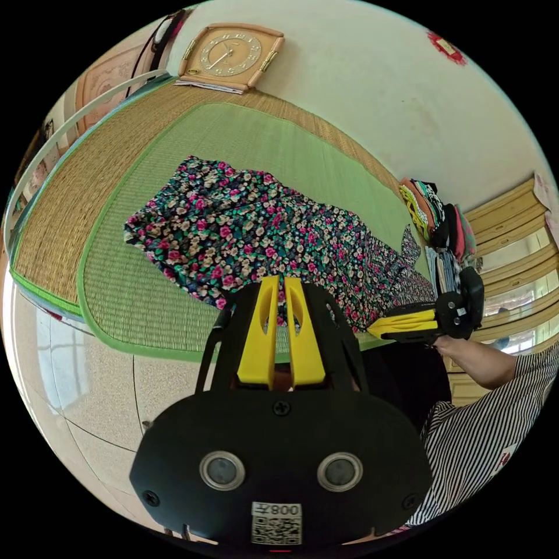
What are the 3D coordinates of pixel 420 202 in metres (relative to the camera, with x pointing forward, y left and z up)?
(0.701, -0.832, 0.495)

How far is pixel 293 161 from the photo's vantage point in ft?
1.291

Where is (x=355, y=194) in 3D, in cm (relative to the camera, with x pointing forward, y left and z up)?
(49.8, -25.9, 32.2)

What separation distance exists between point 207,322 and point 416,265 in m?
0.859

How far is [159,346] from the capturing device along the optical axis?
0.575 ft

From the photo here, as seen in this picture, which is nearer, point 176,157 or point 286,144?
point 176,157

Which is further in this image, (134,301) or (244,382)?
(134,301)

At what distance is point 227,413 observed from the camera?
44 mm

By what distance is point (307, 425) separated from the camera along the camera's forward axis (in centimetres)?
4.2

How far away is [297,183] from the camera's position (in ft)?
1.231

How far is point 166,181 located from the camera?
0.741 feet

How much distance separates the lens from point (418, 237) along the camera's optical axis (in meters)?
0.742

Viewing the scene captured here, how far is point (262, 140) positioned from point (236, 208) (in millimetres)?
299

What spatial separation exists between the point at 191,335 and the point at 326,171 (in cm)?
58.0

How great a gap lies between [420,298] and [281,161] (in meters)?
0.729

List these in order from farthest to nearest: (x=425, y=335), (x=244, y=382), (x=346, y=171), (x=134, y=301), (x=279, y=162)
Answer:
1. (x=346, y=171)
2. (x=279, y=162)
3. (x=425, y=335)
4. (x=134, y=301)
5. (x=244, y=382)

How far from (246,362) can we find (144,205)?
0.307m

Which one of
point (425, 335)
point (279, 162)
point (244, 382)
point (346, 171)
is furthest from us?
point (346, 171)

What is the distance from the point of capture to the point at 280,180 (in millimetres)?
350

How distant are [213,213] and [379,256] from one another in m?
0.471

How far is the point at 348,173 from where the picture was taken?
522mm

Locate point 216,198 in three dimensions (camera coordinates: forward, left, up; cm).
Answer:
(24.8, 11.3, 14.9)
